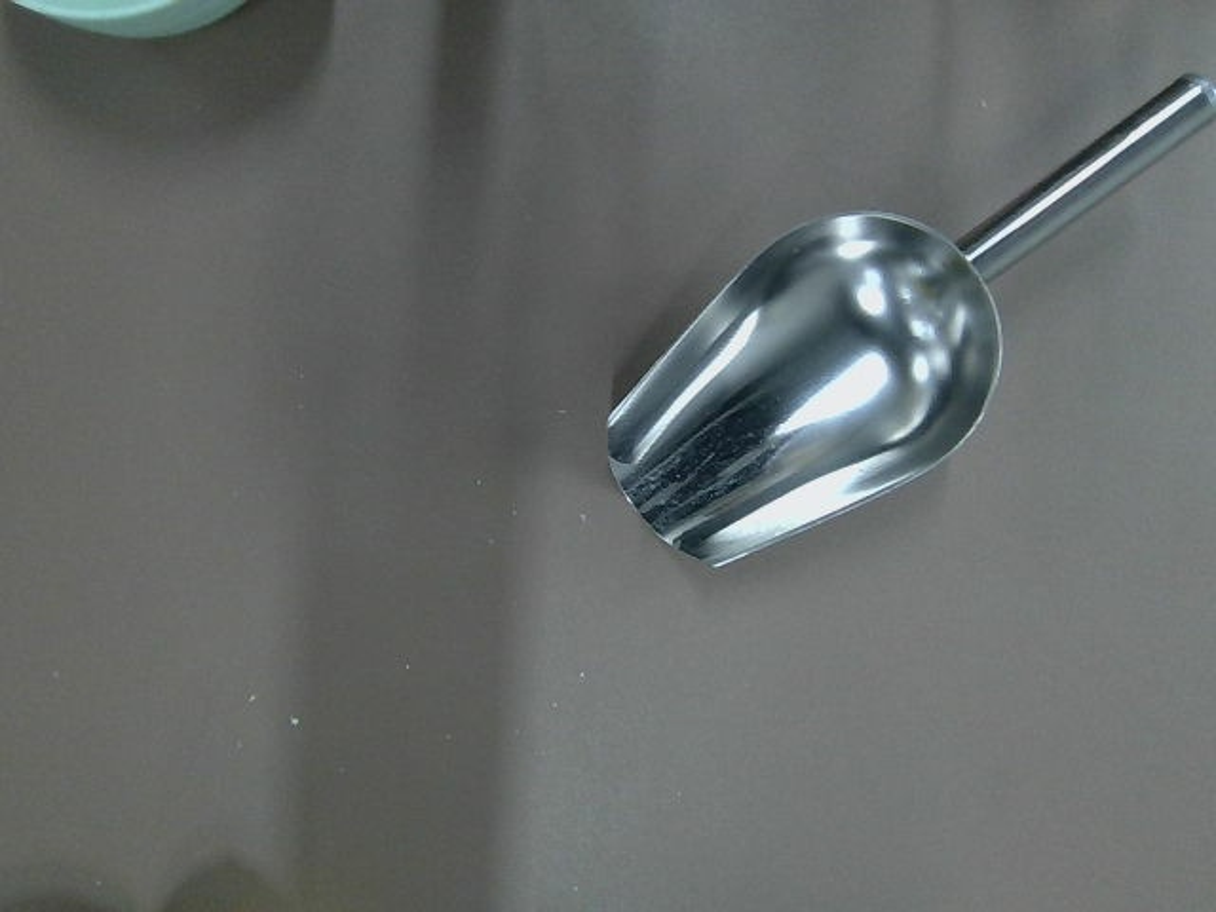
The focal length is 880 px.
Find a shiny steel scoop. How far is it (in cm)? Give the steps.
Pixel: (816, 390)
Endpoints: (881, 213), (978, 420)
Span in the image = √((978 - 881)² + (420 - 213)²) = 229 px
Actual span ≈ 8.0 cm
Distance = focal length × actual span / span in the image = 880 × 8.0 / 229 = 30.7 cm
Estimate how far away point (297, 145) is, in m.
0.351
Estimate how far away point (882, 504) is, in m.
0.347
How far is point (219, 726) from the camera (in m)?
0.357
